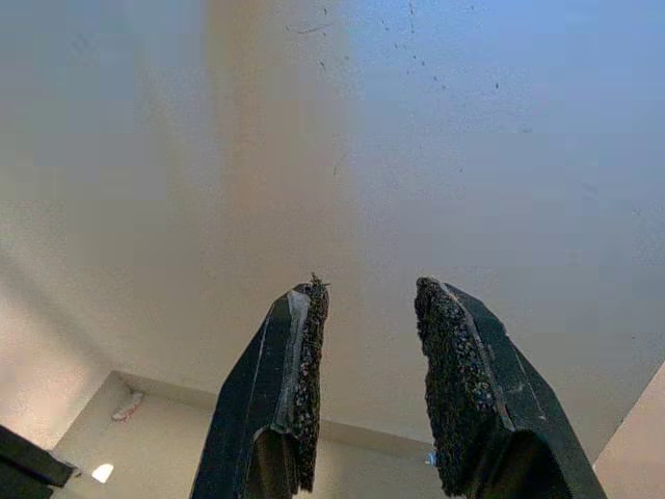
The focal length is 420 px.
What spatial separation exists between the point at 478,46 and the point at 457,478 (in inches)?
9.75

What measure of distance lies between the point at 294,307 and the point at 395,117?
0.229 meters

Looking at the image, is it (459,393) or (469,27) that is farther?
(469,27)

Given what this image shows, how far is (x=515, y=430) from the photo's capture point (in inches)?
2.55

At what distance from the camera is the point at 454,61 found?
0.859ft

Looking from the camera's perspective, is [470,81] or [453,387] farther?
[470,81]

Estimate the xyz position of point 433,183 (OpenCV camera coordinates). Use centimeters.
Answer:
(7.5, -4.6, 31.3)

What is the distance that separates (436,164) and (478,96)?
54mm

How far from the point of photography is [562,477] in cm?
6.1

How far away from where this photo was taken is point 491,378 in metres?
0.073

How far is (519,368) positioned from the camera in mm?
76

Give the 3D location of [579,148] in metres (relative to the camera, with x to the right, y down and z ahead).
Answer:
(0.159, -0.062, 0.271)

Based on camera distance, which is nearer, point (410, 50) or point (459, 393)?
point (459, 393)

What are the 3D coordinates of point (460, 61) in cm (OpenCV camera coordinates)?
(8.0, -11.4, 26.1)

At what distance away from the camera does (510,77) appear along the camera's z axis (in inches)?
10.16

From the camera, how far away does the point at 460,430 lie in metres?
0.077

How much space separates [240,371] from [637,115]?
28.3 centimetres

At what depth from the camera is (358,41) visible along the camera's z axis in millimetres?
269

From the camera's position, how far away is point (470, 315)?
88mm

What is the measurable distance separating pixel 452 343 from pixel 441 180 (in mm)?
243

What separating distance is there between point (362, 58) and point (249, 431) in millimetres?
259
